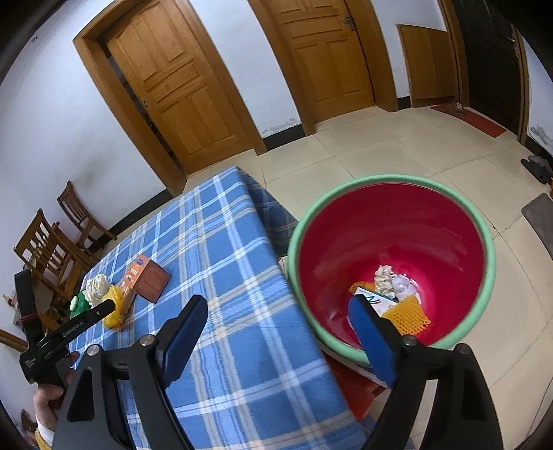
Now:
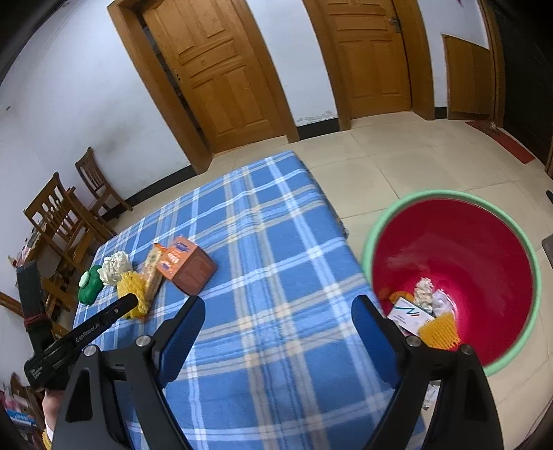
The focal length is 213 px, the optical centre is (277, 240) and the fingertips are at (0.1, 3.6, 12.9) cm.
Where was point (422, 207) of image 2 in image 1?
[357, 195]
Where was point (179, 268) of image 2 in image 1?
[137, 278]
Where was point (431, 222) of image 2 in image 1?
[371, 209]
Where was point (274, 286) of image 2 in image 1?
[208, 285]
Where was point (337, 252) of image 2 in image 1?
[257, 250]
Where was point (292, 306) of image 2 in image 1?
[220, 300]
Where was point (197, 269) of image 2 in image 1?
[152, 279]
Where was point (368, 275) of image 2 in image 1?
[292, 266]
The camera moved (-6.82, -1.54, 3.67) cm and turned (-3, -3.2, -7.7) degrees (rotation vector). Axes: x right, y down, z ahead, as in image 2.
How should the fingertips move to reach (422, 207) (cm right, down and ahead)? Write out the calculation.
Match in image 1: (357, 195)
Lens distortion: too large to triangulate
Depth ≈ 24.0 cm
Right of the camera ≈ 20.0 cm
Down from the camera ≈ -4.5 cm
From the fingertips = (right, down, depth) - fingertips = (20.0, -4.5, 24.0) - (0.1, 3.6, 12.9) = (19.9, -8.1, 11.1) cm
Is that point where the fingertips would close? no
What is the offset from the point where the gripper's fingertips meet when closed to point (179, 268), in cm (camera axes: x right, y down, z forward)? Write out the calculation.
Match in image 1: (137, 278)
Lens distortion: too large to triangulate
Depth ≈ 19.7 cm
Right of the camera ≈ -9.9 cm
Down from the camera ≈ 2.8 cm
From the fingertips = (right, down, depth) - fingertips = (-9.9, 2.8, 19.7) - (0.1, 3.6, 12.9) = (-10.0, -0.8, 6.8) cm
Is that point where the fingertips would close? no
